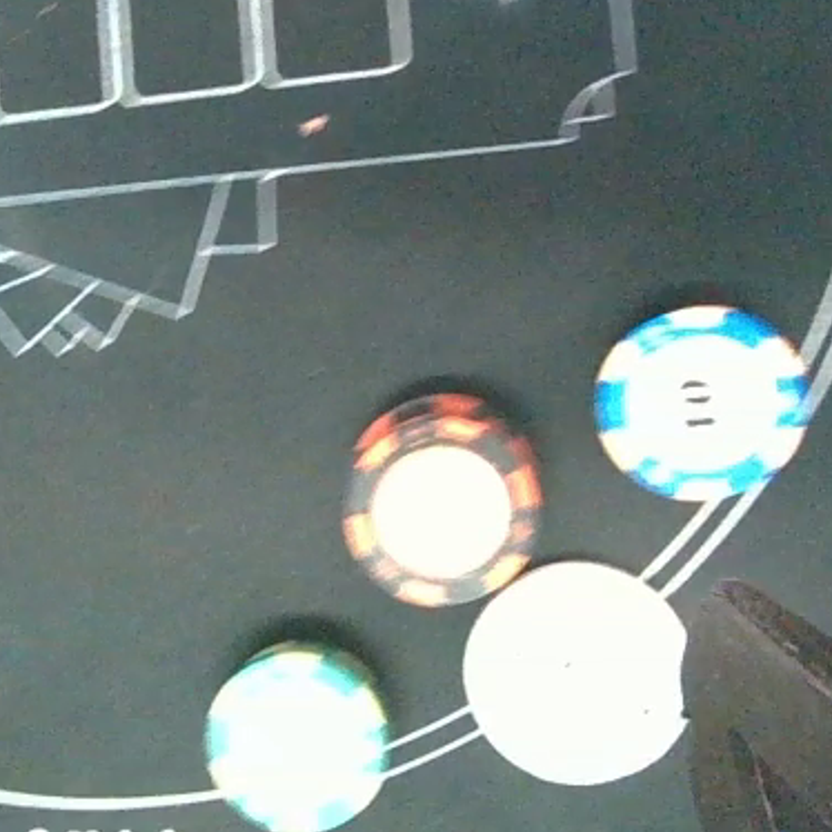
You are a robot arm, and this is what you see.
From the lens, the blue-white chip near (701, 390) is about 18.2cm away.
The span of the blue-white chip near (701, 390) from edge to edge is 4.2cm.
